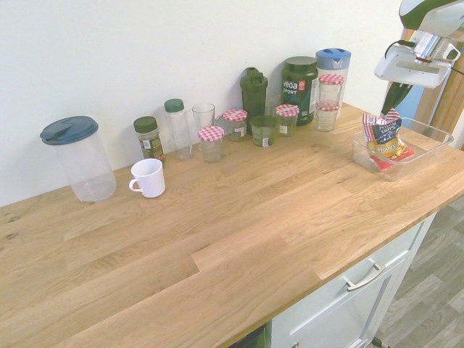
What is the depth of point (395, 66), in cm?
72.2
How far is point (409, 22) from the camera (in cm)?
59.9
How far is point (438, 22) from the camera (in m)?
0.58
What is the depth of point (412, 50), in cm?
70.9
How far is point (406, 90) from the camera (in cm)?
78.4
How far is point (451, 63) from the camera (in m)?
0.73
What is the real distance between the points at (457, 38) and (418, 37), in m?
0.10
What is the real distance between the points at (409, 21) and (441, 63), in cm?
21.8
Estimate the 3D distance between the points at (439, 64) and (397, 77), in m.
0.11
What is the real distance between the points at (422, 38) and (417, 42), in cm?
1.3
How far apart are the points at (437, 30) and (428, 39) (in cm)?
9.0
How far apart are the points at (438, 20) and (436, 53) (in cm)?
13.4
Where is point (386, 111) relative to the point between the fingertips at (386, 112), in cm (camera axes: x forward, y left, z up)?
-1.1, 0.6, 0.0
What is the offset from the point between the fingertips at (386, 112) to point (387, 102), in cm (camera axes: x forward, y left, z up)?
-1.7, 0.7, 2.3
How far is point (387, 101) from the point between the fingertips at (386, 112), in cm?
3.3
